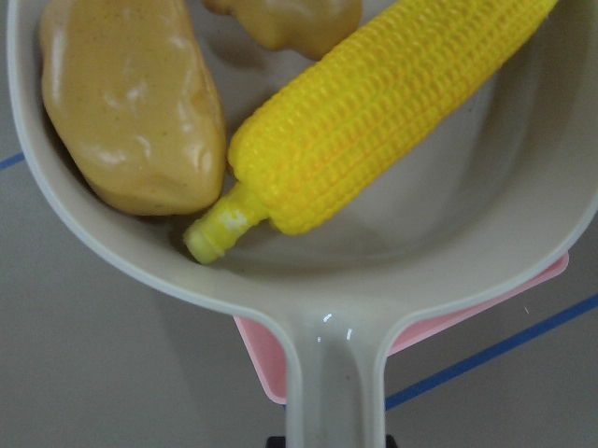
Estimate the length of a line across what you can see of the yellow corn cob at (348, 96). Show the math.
True size ≈ 4.7 cm
Edges: (320, 62), (400, 158)
Size in pixels = √((400 − 320)² + (158 − 62)²) = 125 px
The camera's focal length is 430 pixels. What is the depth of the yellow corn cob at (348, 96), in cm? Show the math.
Distance = focal length × true size ÷ size in pixels = 430 × 4.7 ÷ 125 = 16.2 cm
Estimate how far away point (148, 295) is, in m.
0.438
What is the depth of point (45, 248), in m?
0.459
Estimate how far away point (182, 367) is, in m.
0.418
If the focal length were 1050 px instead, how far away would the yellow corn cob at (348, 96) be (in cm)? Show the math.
Distance = focal length × true size ÷ size in pixels = 1050 × 4.7 ÷ 125 = 39.5 cm
